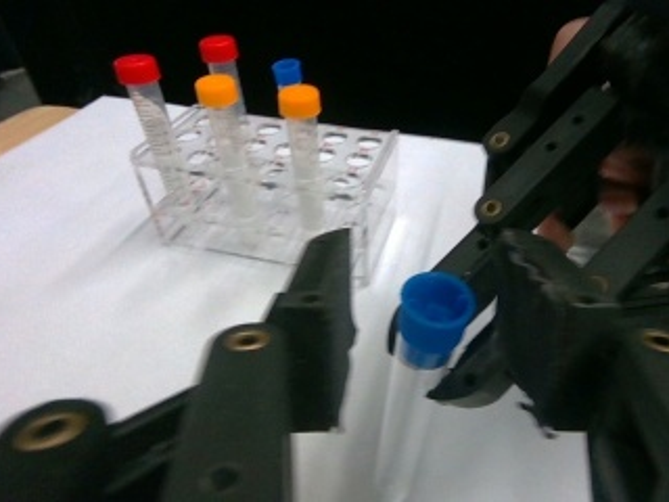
Prompt: Which lateral direction should the blue-capped tube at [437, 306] be displaced in so that it is horizontally centred in the frame, the camera remaining stationary?
Response: left

Prompt: Does the width of the orange cap at [297, 97] exceed 0.8cm? Reply YES or NO.
Response: YES

Prompt: Does the blue-capped tube appear to the left or to the right of the orange cap at [297, 97] in the frame?
Response: right

Prompt: To reach the blue-capped tube in this image, which way should the orange cap at [297, 97] go vertically?
Response: down

Prompt: The orange cap at [297, 97] is the target. Does the blue-capped tube need to go farther from the camera or closer to it to reach it? Answer with one word.
Response: farther

